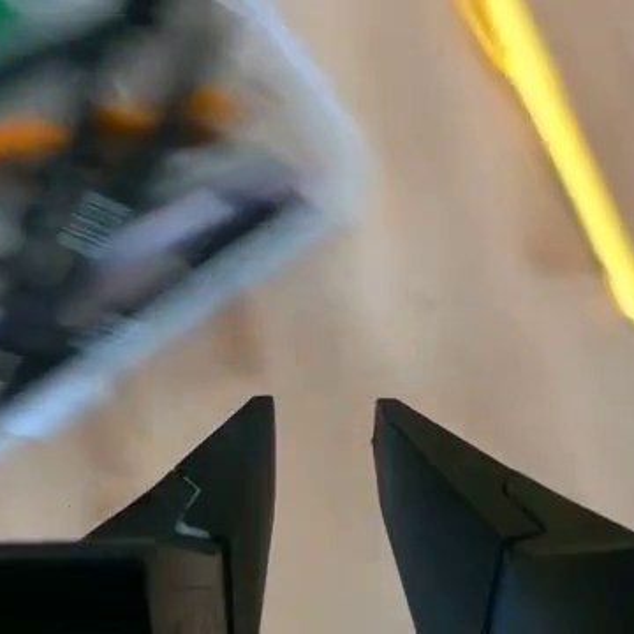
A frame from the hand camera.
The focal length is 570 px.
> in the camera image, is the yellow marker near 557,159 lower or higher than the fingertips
Higher.
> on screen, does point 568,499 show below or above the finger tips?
Below.
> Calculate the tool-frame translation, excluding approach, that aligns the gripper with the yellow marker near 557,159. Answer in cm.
Right 8.5 cm and up 4.2 cm.
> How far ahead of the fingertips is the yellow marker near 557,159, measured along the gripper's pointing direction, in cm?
10.2 cm.
